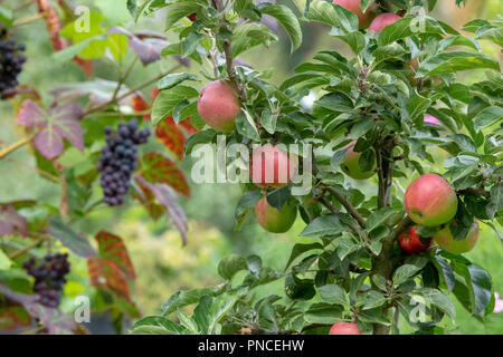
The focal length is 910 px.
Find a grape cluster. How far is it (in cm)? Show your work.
Location: (120, 160)
Opposite edges: (108, 204), (130, 121)
Apparent size = √((130 − 108)² + (204 − 121)²) = 86 px
True size ≈ 16.1 cm
Distance = focal length × true size / apparent size = 910 × 16.1 / 86 = 170.4 cm
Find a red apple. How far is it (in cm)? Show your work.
Location: (430, 201)
Opposite edges: (407, 187), (455, 214)
Apparent size = √((455 − 407)² + (214 − 187)²) = 55 px
True size ≈ 6.4 cm
Distance = focal length × true size / apparent size = 910 × 6.4 / 55 = 105.9 cm
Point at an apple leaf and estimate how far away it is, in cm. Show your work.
Location: (455, 64)
Opposite edges: (418, 68), (496, 61)
Apparent size = √((496 − 418)² + (68 − 61)²) = 78 px
True size ≈ 8.9 cm
Distance = focal length × true size / apparent size = 910 × 8.9 / 78 = 103.8 cm
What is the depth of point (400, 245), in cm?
113.7
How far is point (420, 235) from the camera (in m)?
1.114
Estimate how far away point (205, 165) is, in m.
1.141
